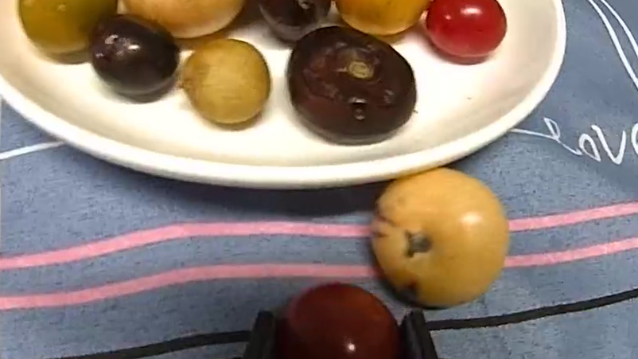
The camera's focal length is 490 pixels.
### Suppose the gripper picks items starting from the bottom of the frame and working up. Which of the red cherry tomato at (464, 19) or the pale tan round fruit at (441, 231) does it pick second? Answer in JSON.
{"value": "the red cherry tomato"}

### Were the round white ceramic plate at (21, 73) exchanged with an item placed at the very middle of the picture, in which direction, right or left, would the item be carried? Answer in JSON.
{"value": "left"}

